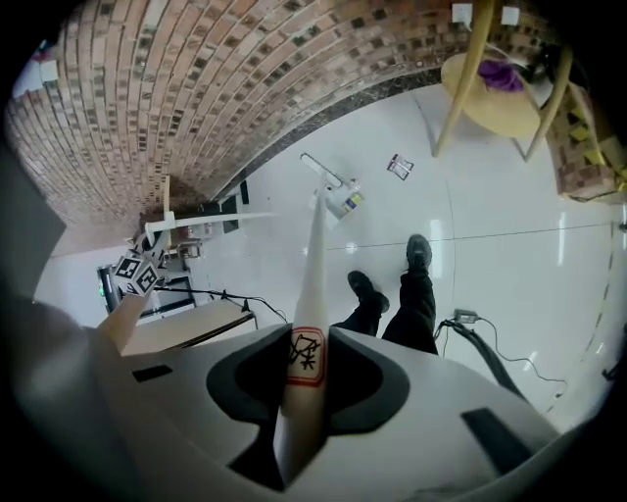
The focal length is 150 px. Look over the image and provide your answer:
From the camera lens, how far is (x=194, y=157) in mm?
835

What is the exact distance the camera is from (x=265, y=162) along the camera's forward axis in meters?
1.15

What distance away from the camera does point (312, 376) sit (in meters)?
0.07

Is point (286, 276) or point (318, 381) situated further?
point (286, 276)

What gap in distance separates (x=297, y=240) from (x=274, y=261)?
327mm

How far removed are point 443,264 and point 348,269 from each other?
1.614ft

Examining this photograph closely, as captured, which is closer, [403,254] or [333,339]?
[333,339]

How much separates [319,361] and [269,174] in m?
1.32

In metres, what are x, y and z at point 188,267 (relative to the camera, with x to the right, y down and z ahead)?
(-3.805, 0.565, 3.943)

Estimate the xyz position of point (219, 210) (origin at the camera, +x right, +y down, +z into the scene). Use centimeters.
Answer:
(-125.1, -55.6, 188.4)

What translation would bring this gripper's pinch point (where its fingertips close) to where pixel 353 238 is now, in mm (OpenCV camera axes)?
(256, -112, 690)

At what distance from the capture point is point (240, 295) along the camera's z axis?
1.81 metres

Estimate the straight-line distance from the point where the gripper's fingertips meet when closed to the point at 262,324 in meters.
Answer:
1.76

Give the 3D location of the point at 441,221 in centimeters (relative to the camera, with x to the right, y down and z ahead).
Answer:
(59.1, -12.6, 51.9)

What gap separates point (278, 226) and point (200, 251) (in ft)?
9.32

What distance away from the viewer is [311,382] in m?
0.07

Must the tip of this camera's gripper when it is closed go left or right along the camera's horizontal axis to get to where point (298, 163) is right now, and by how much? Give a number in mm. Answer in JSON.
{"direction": "left", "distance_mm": 61}

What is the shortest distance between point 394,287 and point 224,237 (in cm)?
202.1

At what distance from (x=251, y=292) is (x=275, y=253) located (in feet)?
2.32

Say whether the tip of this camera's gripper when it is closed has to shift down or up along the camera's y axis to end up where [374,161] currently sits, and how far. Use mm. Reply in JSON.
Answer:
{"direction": "up", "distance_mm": 505}

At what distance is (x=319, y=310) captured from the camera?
0.10 m

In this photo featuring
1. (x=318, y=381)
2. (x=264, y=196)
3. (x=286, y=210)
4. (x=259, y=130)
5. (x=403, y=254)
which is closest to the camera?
(x=318, y=381)

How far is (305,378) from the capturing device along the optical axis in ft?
0.24

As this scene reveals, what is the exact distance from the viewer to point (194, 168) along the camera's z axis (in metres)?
0.97

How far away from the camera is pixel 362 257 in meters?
0.78

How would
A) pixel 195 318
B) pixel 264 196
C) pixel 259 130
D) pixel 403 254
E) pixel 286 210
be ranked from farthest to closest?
pixel 195 318 > pixel 264 196 > pixel 286 210 > pixel 259 130 > pixel 403 254

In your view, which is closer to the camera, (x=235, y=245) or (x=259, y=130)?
(x=259, y=130)
